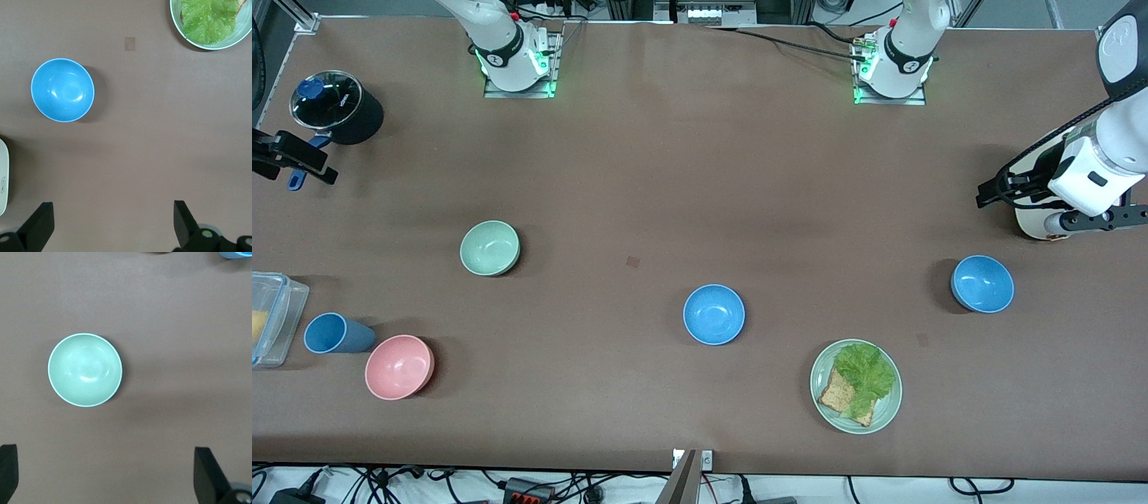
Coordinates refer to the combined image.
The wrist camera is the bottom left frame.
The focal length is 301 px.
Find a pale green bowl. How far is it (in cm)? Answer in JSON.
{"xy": [85, 370], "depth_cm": 58.9}
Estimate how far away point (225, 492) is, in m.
0.111
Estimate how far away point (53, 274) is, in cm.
58.1
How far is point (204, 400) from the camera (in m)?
0.589
